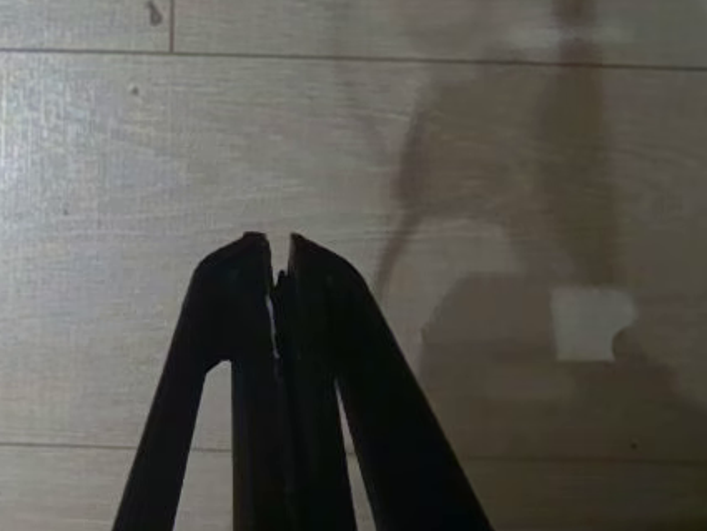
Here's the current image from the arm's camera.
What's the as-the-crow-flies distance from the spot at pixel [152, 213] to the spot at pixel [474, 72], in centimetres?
16.5 centimetres

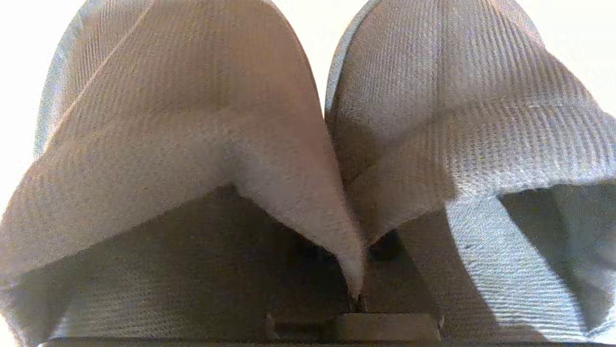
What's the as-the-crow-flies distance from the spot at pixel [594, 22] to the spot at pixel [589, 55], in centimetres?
2.7 centimetres

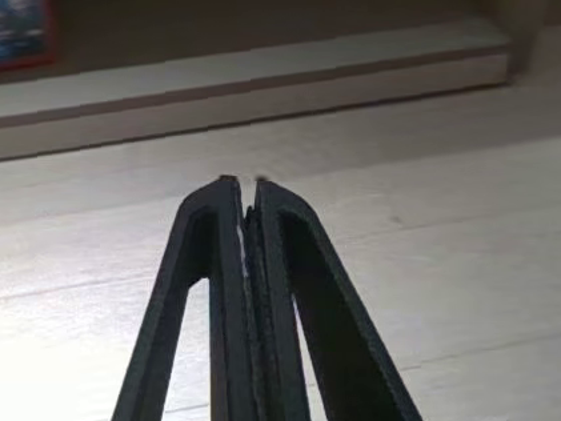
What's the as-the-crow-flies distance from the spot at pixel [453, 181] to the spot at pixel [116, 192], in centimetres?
43.9 centimetres

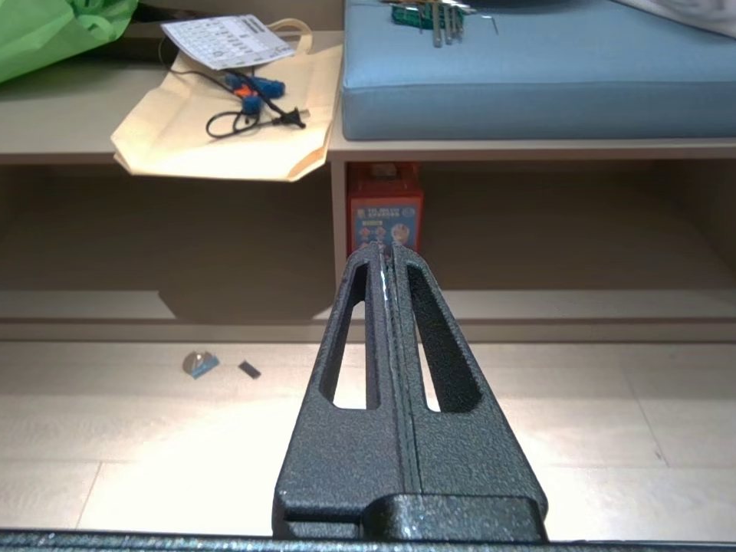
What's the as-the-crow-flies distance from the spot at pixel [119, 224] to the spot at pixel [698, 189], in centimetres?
129.5 centimetres

